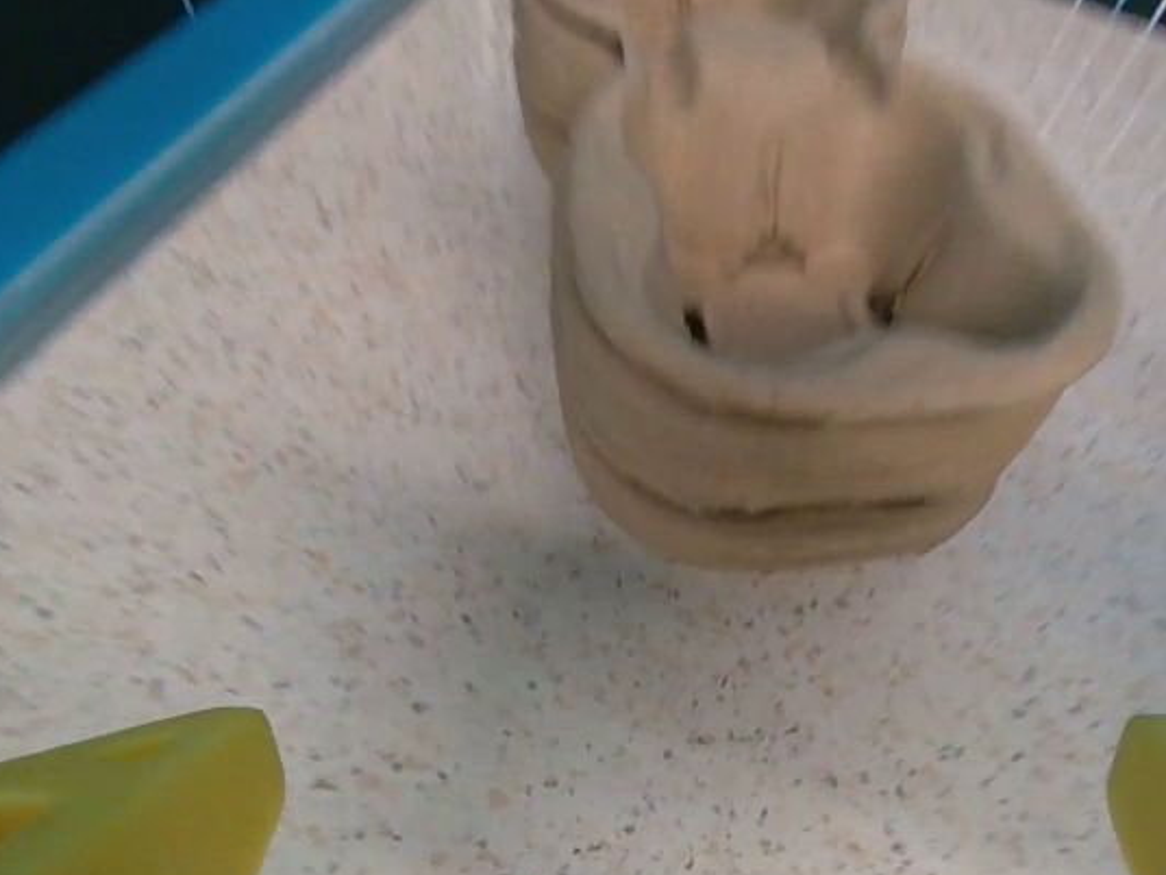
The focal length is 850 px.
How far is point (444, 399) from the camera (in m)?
0.248
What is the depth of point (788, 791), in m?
0.202
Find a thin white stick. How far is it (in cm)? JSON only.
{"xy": [190, 7], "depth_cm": 33.7}
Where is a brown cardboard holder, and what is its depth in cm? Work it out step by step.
Location: (834, 286)
Edges: (836, 44), (836, 562)
Span in pixels = 562 - 44 = 518 px
True span ~ 12.0 cm
Distance from the camera = focal length * true span / span in pixels = 850 * 12.0 / 518 = 19.7 cm
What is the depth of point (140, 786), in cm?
7.3
